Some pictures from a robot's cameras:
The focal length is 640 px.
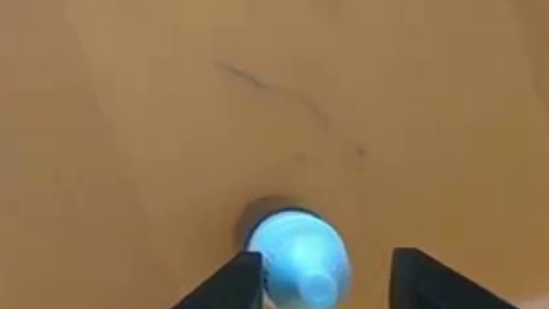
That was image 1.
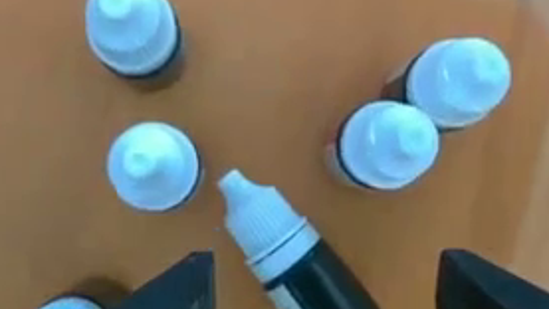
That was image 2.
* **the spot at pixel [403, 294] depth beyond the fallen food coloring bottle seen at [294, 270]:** 2.2 cm
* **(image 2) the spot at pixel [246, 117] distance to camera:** 16.2 cm
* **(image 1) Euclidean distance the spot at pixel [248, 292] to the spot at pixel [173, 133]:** 6.6 cm
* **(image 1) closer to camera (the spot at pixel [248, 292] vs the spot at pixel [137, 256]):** The spot at pixel [248, 292]
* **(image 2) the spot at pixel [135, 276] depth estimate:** 15.7 cm
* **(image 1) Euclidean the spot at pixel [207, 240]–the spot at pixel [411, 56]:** 6.2 cm
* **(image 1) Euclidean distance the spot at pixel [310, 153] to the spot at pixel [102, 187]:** 4.8 cm
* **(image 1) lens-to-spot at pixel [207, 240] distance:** 14.5 cm
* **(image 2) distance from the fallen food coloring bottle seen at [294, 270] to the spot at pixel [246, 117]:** 4.2 cm
